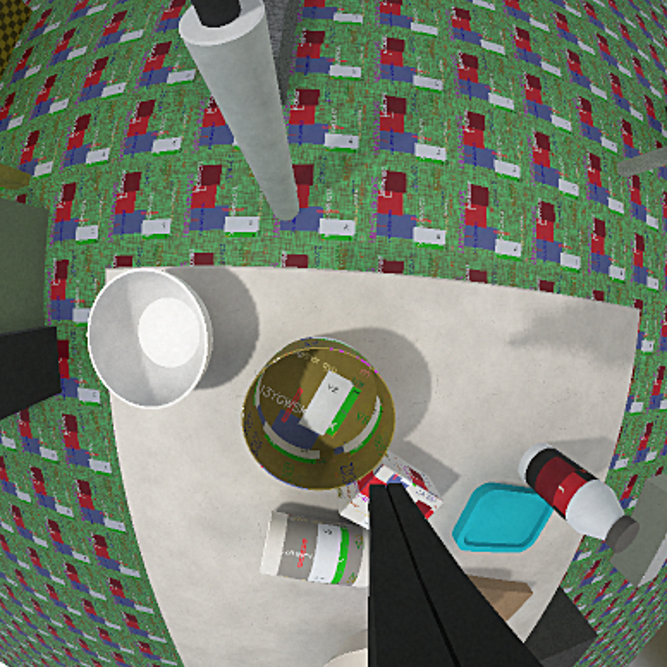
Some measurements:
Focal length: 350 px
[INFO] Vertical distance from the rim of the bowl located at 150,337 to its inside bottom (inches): 2.0
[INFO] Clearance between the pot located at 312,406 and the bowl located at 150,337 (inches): 1.5
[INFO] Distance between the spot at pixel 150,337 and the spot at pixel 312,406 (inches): 6.2
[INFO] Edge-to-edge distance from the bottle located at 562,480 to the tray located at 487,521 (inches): 0.3
